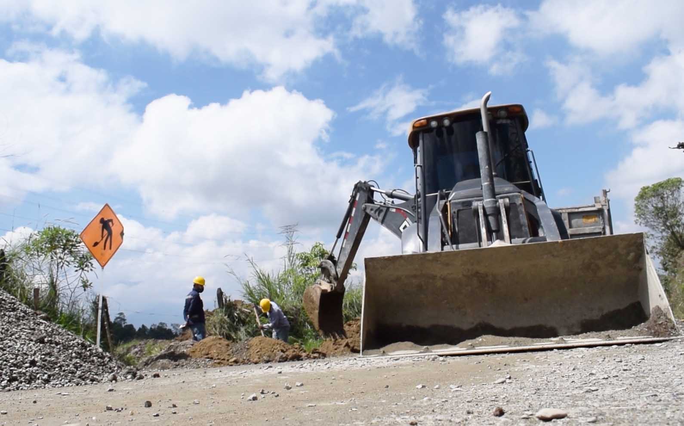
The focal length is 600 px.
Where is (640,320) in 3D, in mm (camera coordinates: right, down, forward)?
(2993, 1077, 6043)

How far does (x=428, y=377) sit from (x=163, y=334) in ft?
40.1

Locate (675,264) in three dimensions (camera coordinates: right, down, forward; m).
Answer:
(13.49, 2.08, 24.39)

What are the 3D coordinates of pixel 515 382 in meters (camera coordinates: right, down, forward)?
(1.12, 1.09, 3.88)

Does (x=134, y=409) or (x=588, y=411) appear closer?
(x=588, y=411)

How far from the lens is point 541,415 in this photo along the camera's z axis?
265 cm

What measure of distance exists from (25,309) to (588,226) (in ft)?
26.2

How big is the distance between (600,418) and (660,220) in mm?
26631

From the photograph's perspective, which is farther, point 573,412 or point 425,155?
point 425,155

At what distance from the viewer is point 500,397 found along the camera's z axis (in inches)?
131

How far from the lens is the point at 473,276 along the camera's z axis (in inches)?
258

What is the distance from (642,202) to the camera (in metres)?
26.7

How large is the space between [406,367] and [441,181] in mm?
3561

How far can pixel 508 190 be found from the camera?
24.4 feet

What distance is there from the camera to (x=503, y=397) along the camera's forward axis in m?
3.32

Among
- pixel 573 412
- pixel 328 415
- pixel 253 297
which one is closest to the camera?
pixel 573 412

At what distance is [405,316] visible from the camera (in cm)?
677

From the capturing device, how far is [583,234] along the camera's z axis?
7.59 meters

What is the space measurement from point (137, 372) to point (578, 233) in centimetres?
593

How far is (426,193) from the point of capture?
8.13m

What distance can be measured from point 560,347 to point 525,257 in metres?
1.17

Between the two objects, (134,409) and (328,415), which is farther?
(134,409)

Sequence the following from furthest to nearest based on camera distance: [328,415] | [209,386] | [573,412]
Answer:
[209,386], [328,415], [573,412]
